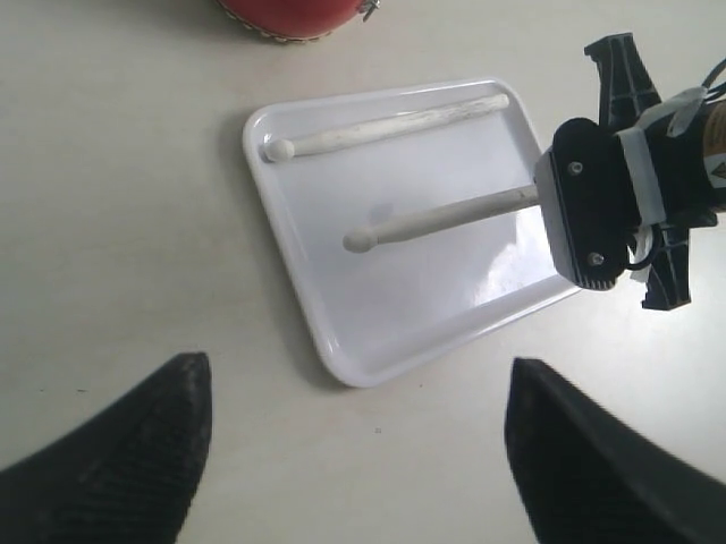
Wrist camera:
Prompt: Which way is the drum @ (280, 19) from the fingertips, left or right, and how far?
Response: 2.2 in left

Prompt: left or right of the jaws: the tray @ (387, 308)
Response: Right

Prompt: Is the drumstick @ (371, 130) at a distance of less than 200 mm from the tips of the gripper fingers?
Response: No

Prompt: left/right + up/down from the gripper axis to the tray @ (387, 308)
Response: 0.6 in right, 3.9 in down

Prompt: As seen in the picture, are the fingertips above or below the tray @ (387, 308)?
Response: Below

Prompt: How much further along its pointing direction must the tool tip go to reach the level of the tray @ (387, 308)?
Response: Around 9.4 in

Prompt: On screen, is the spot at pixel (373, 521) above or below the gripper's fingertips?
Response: Below

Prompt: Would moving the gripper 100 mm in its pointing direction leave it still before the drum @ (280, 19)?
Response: Yes

